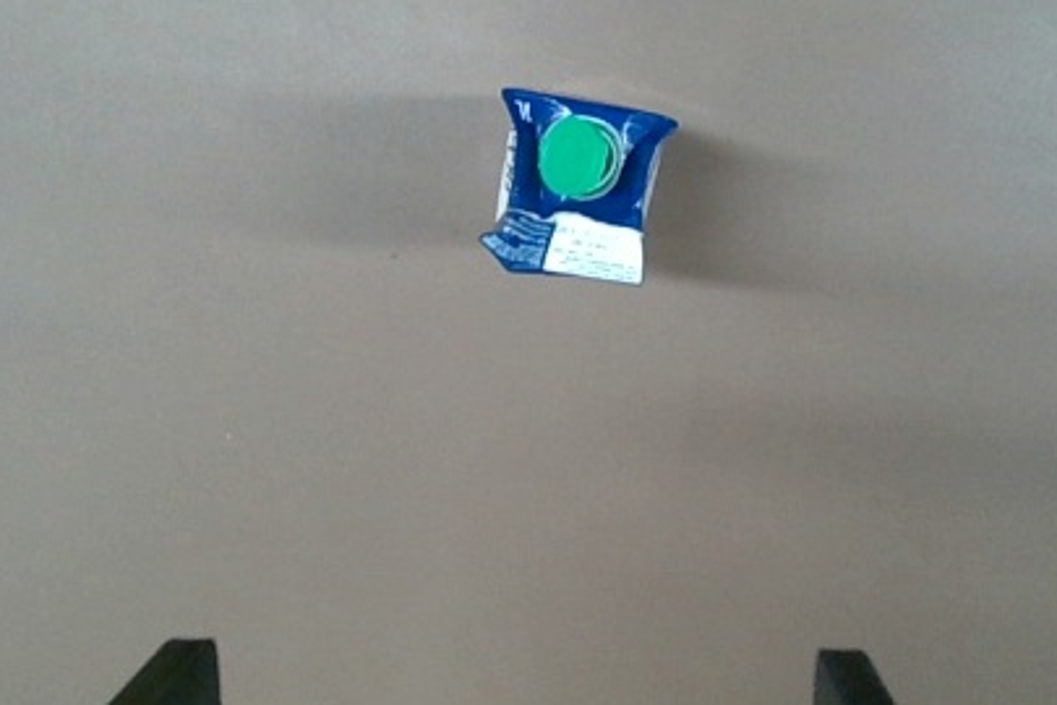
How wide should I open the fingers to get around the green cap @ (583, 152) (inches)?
about 1.3 in
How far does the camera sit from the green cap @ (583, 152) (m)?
about 0.386 m
